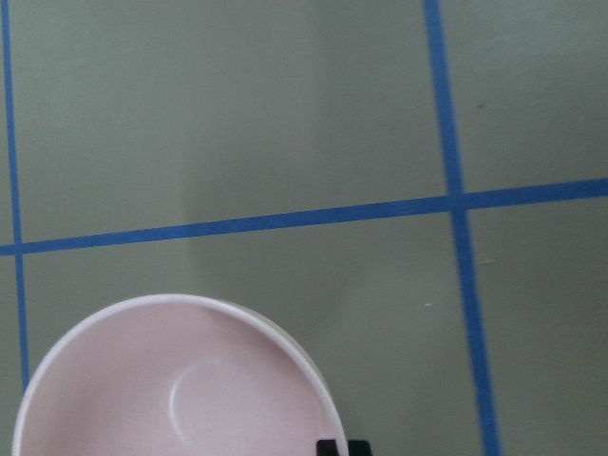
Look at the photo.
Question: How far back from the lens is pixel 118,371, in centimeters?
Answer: 20

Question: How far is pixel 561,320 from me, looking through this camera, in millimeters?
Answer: 244

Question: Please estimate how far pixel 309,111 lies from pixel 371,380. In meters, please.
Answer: 0.18

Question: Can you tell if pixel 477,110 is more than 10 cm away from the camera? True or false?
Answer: True.

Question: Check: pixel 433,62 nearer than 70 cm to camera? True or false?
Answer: True.

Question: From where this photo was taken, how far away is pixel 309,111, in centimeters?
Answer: 30

